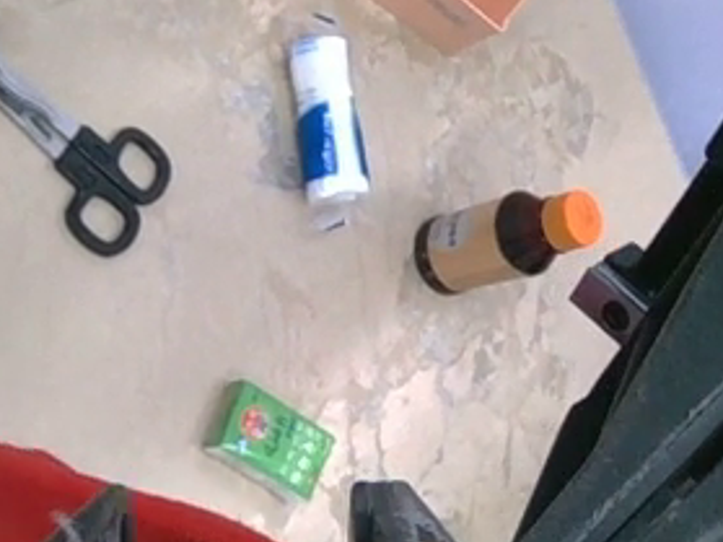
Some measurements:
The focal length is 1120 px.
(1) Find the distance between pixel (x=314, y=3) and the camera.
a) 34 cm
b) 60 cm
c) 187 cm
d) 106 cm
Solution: b)
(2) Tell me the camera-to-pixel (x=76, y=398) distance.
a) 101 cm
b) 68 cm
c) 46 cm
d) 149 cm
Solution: c)
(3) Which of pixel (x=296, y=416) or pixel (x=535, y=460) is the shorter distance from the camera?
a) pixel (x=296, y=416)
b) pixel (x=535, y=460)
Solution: a)
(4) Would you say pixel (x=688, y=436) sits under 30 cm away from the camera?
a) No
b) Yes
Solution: b)
